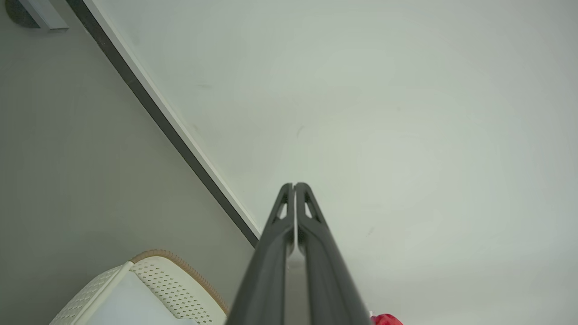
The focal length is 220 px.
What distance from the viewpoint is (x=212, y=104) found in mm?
581

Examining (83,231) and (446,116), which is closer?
(83,231)

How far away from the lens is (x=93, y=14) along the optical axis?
48.5 cm

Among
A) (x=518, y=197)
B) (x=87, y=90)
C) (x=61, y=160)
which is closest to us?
(x=61, y=160)

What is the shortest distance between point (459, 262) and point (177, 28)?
110.6cm

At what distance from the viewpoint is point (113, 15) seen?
1.623 ft

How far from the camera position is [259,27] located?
47.3 cm

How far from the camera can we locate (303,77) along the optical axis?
1.689ft

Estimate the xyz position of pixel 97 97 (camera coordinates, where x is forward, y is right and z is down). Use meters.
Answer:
(0.496, -0.448, -0.174)

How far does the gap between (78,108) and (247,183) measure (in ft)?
1.447

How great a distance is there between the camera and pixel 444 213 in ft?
2.168

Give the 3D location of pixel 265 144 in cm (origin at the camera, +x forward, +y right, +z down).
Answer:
(62.1, -6.7, -7.7)

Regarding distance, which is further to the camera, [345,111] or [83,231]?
[345,111]

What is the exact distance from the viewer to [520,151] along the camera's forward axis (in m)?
0.530

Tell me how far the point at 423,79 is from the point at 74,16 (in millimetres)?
830

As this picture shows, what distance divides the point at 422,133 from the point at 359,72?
22.3 cm

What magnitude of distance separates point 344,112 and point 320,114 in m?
0.060

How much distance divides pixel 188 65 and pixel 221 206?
1.461 feet

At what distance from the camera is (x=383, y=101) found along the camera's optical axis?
51.9 cm

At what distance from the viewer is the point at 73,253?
37.5 cm

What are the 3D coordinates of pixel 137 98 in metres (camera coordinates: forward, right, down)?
(0.591, -0.416, -0.202)

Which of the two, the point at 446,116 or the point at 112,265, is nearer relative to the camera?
the point at 112,265

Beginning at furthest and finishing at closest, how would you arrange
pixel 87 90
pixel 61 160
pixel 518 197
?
pixel 518 197
pixel 87 90
pixel 61 160
